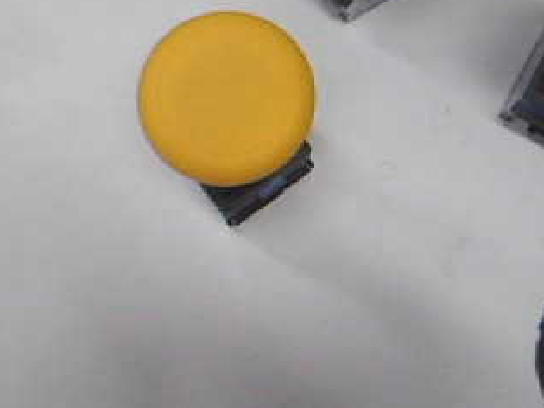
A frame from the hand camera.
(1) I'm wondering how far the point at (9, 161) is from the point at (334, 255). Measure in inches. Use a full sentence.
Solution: The distance from the point at (334, 255) to the point at (9, 161) is 3.9 in.
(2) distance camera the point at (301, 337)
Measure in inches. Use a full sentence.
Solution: The photo places the point at (301, 337) at a depth of 9.6 in.
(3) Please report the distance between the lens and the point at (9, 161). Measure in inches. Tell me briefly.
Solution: The scene depth at the point at (9, 161) is 9.8 in.
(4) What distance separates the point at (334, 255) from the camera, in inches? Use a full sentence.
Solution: From the lens, the point at (334, 255) is about 9.7 in away.
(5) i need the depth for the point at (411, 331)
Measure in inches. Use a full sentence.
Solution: The photo places the point at (411, 331) at a depth of 9.6 in.
